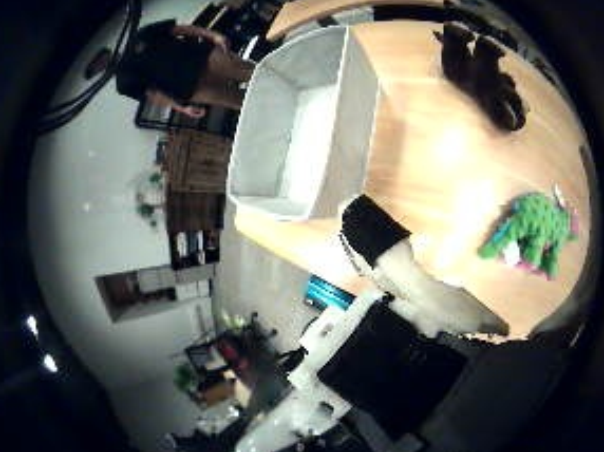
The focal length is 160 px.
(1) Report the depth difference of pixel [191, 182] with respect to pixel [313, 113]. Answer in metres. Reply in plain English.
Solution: Pixel [191, 182] is 1.429 m farther back.
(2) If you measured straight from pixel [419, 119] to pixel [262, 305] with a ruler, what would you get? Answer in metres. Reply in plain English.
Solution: Around 2.210 m, point to point.
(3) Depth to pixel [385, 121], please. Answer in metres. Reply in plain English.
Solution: Looks like 0.262 m.
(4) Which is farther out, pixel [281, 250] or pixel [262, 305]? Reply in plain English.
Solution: Pixel [262, 305] is the farther one.
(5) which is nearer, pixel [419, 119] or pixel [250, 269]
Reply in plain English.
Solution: Pixel [419, 119] is nearer the lens.
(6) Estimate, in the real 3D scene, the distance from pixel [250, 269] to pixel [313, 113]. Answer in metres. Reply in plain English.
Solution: I get 1.976 m.
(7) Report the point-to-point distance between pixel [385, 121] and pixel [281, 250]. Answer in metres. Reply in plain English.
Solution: About 0.424 m, straight-line.
